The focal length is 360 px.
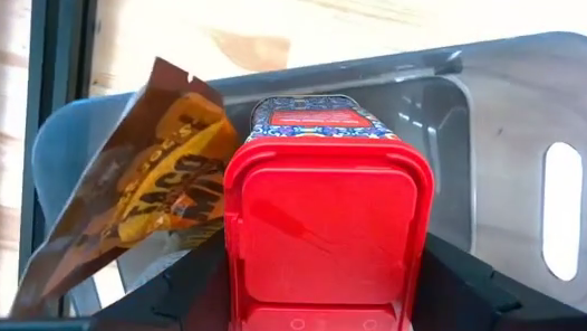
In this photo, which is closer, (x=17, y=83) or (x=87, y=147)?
(x=87, y=147)

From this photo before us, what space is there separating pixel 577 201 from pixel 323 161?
8.11 inches

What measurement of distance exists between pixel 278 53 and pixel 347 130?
11.3 centimetres

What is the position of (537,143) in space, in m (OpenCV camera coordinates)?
(0.135, -0.012, 0.203)

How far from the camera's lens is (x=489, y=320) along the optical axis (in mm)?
61

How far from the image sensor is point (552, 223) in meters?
0.21

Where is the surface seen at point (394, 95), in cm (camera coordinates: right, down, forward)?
(5.4, -3.7, 19.6)

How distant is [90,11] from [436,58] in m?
0.18

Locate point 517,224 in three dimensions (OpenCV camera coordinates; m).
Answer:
(0.130, 0.034, 0.213)

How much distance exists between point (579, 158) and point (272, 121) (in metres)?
0.19

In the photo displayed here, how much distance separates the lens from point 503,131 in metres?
0.20

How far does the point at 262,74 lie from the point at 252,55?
1.1 centimetres

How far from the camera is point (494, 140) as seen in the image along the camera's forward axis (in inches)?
7.96

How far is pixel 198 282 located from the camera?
70mm

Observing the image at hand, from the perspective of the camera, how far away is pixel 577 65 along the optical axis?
195mm

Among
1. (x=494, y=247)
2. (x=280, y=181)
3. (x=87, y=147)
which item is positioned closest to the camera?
(x=280, y=181)

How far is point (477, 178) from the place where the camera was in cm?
20.6

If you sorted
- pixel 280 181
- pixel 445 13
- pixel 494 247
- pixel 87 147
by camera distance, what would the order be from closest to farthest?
pixel 280 181
pixel 87 147
pixel 445 13
pixel 494 247

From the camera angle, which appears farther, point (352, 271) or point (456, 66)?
point (456, 66)

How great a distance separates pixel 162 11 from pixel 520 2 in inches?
7.20

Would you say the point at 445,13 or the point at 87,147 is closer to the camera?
the point at 87,147

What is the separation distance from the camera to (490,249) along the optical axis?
0.21 m

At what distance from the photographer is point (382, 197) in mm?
79
